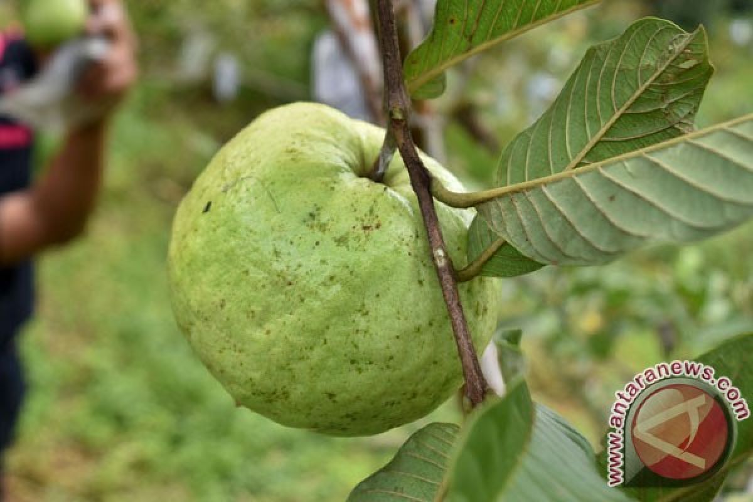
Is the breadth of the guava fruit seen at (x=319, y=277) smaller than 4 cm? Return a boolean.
False
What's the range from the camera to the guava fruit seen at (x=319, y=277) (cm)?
35.5 cm, roughly.
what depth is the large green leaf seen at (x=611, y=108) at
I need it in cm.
About 33.9 cm from the camera.
